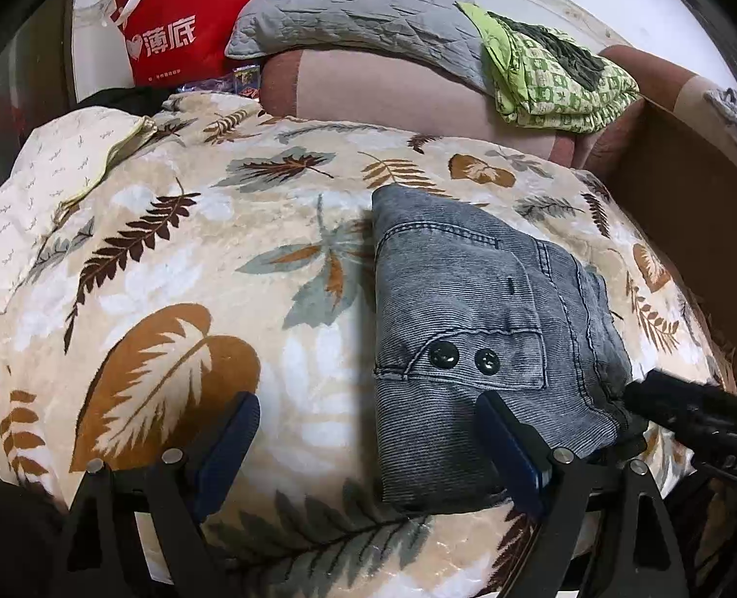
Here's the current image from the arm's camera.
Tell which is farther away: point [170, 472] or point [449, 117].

point [449, 117]

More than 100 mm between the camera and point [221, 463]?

No.

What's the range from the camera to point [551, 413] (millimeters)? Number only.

124

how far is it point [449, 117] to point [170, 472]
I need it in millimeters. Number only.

709

